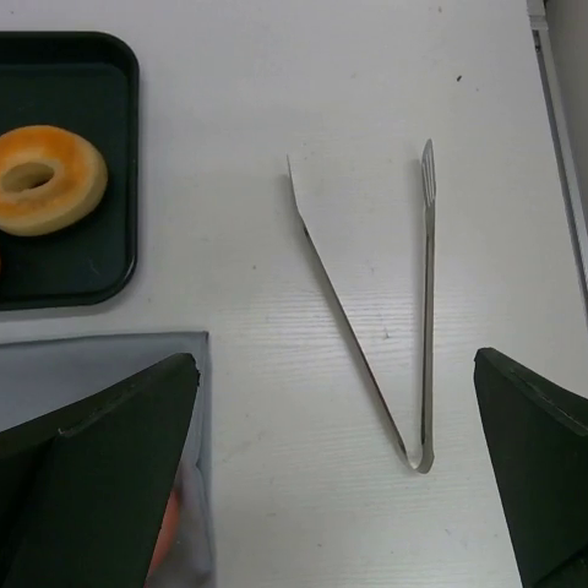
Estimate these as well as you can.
To reach the black tray at x=70, y=80 in this image, which way should the glazed donut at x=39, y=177 go vertically?
Up.

In this photo, is the black tray at x=70, y=80 on the right or the left side of the gripper?
Left.

Would the glazed donut have to move left to line up with the gripper? Reply YES or NO.
NO.

Would moving the gripper ahead by 10 centimeters carry its fingertips past the black tray at x=70, y=80? Reply YES or NO.
NO.

